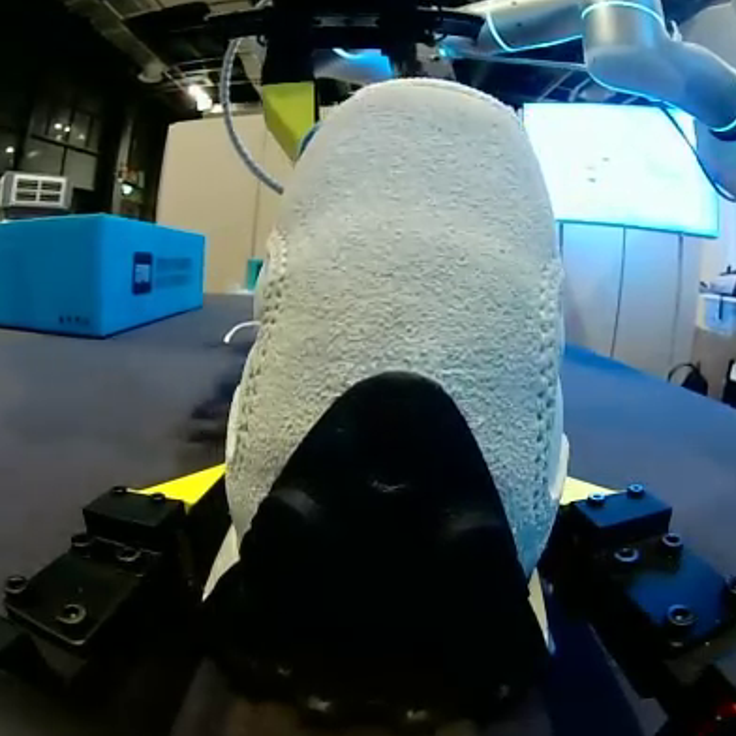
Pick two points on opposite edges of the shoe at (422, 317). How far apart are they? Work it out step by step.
Real span: about 5.7 cm
Edges: (256, 297), (564, 335)
Span in pixels = sqrt((564 - 256)^2 + (335 - 297)^2) = 310 px
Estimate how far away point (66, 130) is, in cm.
376.4
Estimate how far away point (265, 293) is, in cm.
7.0
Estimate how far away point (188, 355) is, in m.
0.353
